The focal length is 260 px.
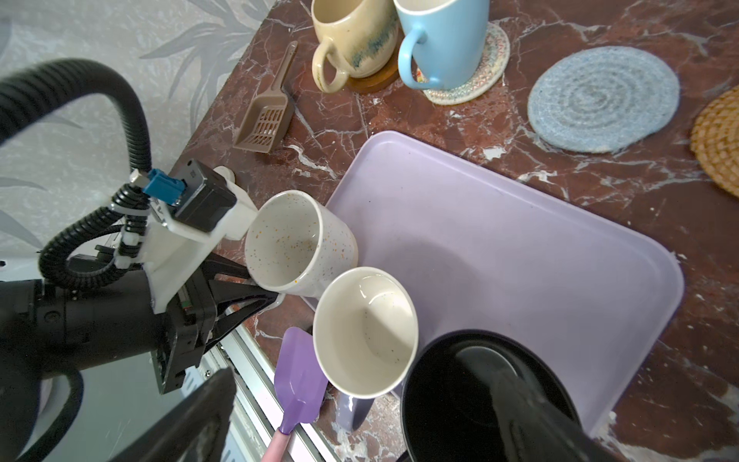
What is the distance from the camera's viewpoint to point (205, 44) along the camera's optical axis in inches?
21.61

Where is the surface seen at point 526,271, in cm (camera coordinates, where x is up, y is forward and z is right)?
(-3.3, 23.6, 15.1)

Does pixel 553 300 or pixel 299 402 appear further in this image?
pixel 299 402

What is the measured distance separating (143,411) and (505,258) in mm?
545

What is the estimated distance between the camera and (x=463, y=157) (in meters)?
0.291

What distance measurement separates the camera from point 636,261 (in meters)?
0.205

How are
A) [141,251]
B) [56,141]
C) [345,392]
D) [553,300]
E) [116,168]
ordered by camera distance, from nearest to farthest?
[141,251]
[345,392]
[553,300]
[56,141]
[116,168]

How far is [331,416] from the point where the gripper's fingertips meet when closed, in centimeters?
22.9

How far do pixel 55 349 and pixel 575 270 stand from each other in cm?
36.4

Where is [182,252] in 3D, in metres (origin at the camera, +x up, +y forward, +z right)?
(-0.013, 0.177, -0.120)

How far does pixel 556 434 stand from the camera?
0.064 m

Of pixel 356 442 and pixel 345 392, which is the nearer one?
pixel 345 392

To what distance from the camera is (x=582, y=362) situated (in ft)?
0.671

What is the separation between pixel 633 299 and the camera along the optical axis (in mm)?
201

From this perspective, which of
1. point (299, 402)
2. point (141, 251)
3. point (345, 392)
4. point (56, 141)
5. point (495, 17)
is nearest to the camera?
point (141, 251)

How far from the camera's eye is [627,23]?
25.5 centimetres

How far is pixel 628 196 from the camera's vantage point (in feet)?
0.726

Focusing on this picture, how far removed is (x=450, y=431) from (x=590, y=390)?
0.111 meters

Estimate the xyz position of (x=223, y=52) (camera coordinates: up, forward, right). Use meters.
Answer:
(0.374, 0.577, -0.299)

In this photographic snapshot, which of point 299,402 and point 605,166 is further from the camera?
point 299,402

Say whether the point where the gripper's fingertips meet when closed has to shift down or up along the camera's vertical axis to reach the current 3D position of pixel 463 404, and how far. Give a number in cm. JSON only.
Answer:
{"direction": "down", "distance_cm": 8.7}

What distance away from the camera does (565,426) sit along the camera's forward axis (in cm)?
6.6

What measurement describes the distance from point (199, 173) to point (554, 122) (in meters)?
0.310

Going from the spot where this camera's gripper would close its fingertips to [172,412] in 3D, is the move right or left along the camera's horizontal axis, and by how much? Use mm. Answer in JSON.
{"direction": "left", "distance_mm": 51}

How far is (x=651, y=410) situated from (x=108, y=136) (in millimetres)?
825

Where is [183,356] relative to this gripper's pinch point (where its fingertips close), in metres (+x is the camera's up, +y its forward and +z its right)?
(-0.029, 0.085, -0.120)

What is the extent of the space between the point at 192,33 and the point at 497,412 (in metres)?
0.728
